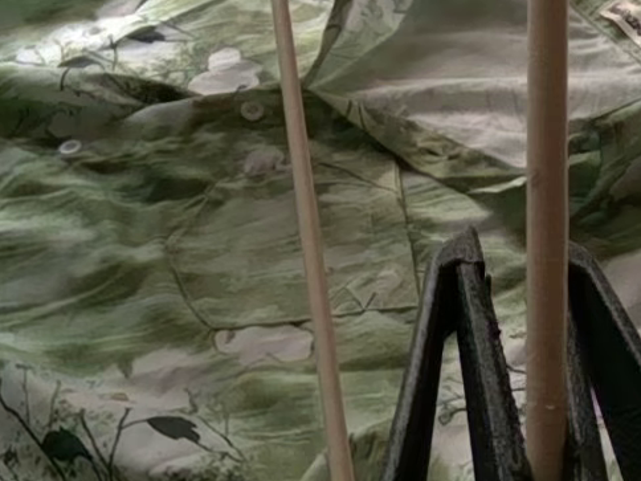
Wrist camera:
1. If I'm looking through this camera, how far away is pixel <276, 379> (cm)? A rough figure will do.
37
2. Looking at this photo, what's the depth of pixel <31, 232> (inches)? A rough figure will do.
18
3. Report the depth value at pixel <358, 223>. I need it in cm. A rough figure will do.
43
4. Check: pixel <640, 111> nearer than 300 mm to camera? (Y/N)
N
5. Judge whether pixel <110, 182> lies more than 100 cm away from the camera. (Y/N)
N
